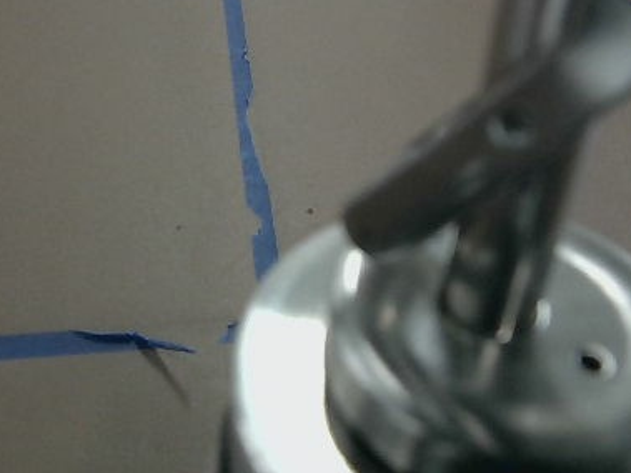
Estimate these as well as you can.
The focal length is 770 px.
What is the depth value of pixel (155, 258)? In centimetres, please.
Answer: 29.8 centimetres.
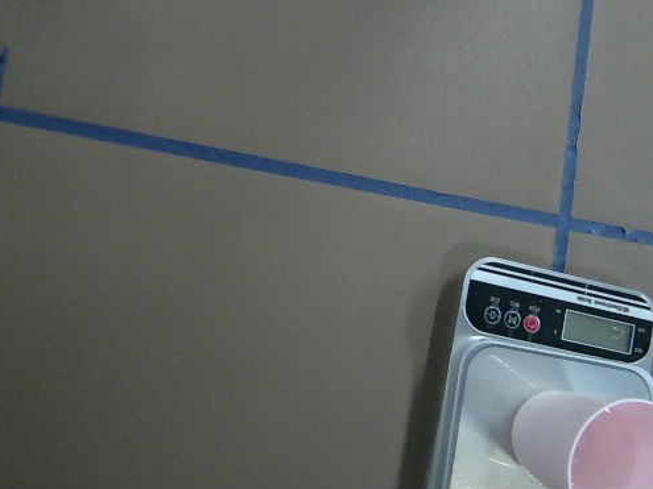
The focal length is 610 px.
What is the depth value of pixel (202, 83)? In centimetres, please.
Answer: 41.1 centimetres.
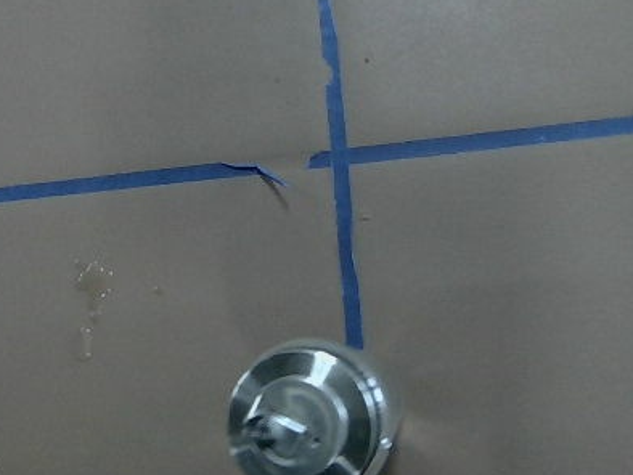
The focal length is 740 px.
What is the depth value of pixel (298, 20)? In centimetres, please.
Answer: 45.1 centimetres.
